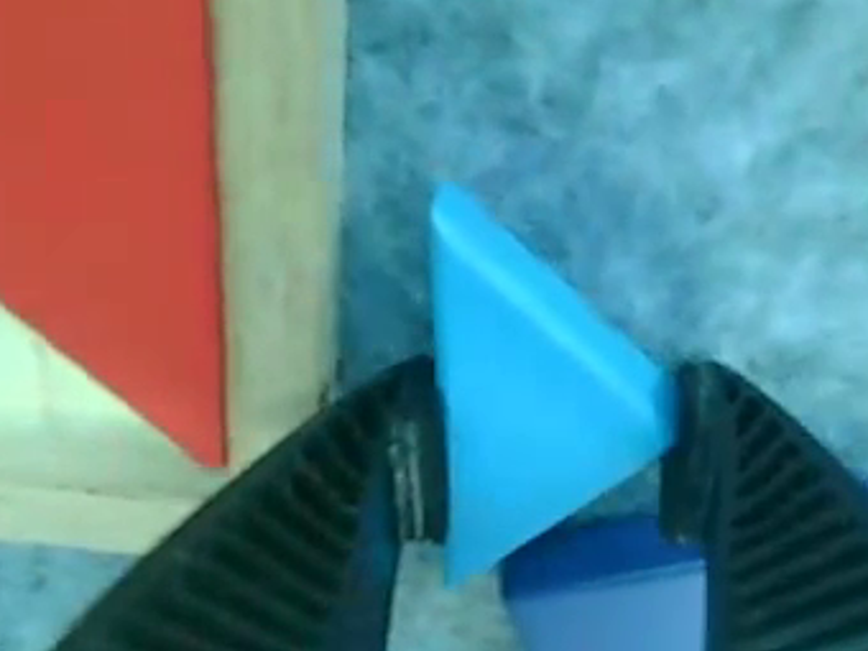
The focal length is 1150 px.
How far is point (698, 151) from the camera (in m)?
0.112
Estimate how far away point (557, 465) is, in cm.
11.6
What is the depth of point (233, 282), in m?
0.111
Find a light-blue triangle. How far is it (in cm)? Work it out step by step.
Pixel: (555, 404)
Endpoints: (439, 384), (663, 373)
Size in the image = √((663 − 439)² + (384 − 373)²) = 224 px
Actual size ≈ 2.3 cm
Distance = focal length × actual size / size in the image = 1150 × 2.3 / 224 = 11.8 cm
